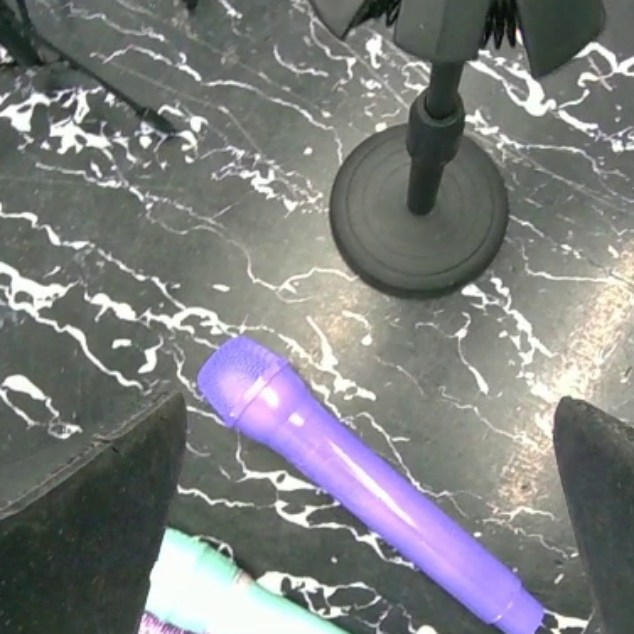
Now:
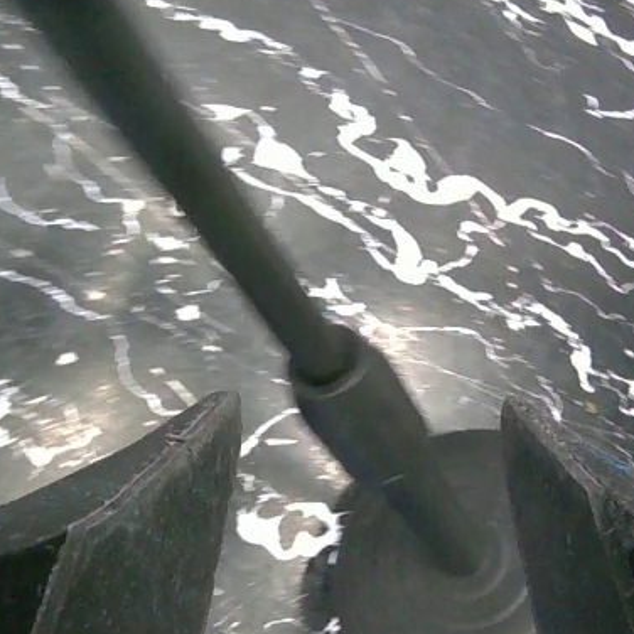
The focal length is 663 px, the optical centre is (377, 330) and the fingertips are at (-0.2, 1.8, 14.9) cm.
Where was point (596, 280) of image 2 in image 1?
out of view
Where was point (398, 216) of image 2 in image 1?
[529, 68]
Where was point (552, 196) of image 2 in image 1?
out of view
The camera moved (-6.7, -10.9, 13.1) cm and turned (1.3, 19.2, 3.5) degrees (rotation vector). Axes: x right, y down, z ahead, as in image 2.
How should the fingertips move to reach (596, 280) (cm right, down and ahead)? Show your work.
Same point in image 1: out of view, so can't triangulate
Depth by eye ≈ 33.9 cm
Right of the camera = (x - centre x) × depth / focal length = (596 - 377) × 33.9 / 663 = 11.2 cm
Down from the camera = (y - centre y) × depth / focal length = (280 - 330) × 33.9 / 663 = -2.6 cm
From the fingertips = (right, down, depth) - fingertips = (11.2, -2.6, 33.9) - (-0.2, 1.8, 14.9) = (11.4, -4.4, 19.0) cm
Would closing now pinch that exact spot? no
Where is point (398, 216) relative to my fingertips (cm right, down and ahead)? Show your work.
Same point in image 1: (529, 68)
Lens distortion: small
Without the rotation = (529, 68) rotated by (-1.3, -19.2, -3.5) degrees = (288, 87)
Disparity in y = 87 - 216 = -129 px
Pixels from centre = 87 - 330 = -243 px
Depth = (focal length × move down - pixels from centre × move ahead) / disparity = (663 × (-10.9) - (-243) × 13.1) / (-129) = (-7226.7 - (-3183.3)) / (-129) = -4043.4 / (-129) = 31.3 cm
Right of the camera = (x - centre x) × depth / focal length = (398 - 377) × 31.3 / 663 = 1.0 cm
Down from the camera = (y - centre y) × depth / focal length = (216 - 330) × 31.3 / 663 = -5.4 cm
From the fingertips = (right, down, depth) - fingertips = (1.0, -5.4, 31.3) - (-0.2, 1.8, 14.9) = (1.2, -7.2, 16.4) cm
Would closing now pinch that exact spot? no
